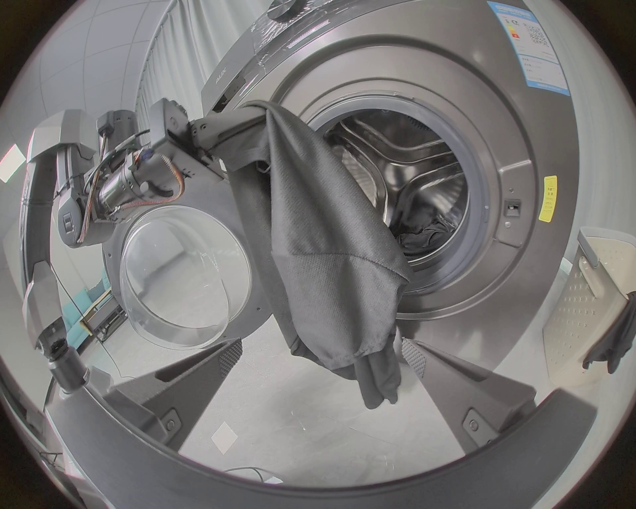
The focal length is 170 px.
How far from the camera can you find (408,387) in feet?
1.19

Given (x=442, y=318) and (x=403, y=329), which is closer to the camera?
(x=442, y=318)

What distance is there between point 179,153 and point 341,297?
0.633ft

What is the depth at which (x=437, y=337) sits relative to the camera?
0.971 feet

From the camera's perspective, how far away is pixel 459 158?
0.455 ft

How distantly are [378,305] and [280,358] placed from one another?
0.56 m

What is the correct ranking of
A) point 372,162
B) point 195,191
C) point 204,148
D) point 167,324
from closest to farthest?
1. point 204,148
2. point 195,191
3. point 167,324
4. point 372,162

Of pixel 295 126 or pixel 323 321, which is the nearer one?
pixel 295 126

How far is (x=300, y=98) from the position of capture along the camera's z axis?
192 mm

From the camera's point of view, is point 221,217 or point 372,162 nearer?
point 221,217

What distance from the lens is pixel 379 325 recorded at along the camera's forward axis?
0.18 meters

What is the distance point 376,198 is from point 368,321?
0.42 metres

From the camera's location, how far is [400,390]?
0.36 metres

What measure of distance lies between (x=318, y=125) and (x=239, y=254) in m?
0.27

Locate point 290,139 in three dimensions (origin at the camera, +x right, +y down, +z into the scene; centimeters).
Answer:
(-2.4, -10.0, 13.0)

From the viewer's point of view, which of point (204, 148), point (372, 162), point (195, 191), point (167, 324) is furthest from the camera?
point (372, 162)

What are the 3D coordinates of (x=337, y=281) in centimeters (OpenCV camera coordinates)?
(1.8, 2.5, 16.0)

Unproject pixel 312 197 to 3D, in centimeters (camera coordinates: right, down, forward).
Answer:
(-0.5, -5.0, 14.4)

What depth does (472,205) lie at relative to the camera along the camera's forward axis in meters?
0.16

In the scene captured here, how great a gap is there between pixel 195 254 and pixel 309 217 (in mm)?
314

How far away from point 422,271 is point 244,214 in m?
0.30

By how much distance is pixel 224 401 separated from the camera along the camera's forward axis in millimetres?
461

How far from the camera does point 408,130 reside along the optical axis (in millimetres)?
353
